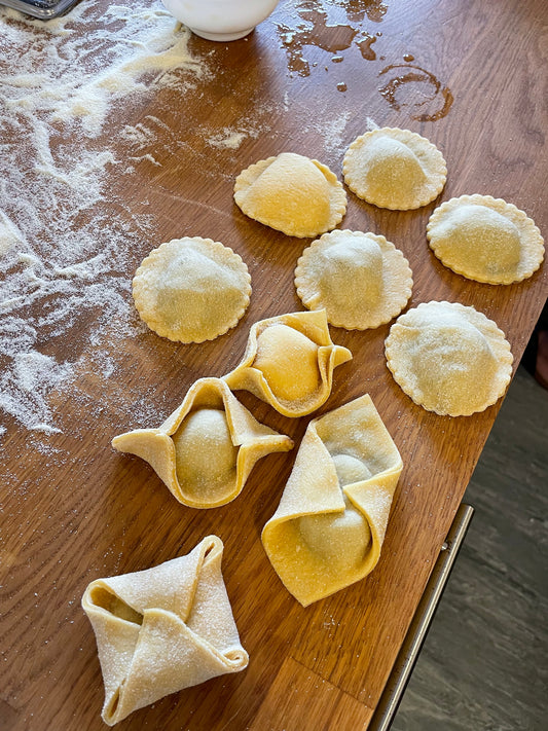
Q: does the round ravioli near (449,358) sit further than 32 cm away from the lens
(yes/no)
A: yes
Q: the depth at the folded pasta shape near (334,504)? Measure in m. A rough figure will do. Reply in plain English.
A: From where the picture was taken, the folded pasta shape near (334,504) is about 0.47 m away.
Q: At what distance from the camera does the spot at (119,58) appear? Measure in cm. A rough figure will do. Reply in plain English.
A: Measured from the camera, the spot at (119,58) is 65 cm away.
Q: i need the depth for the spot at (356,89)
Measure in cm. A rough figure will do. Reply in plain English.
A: The camera sees the spot at (356,89) at a depth of 64 cm.
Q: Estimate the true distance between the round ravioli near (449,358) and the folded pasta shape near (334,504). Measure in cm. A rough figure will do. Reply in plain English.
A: Taking depth into account, the round ravioli near (449,358) and the folded pasta shape near (334,504) are 11 cm apart.
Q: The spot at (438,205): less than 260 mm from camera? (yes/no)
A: no
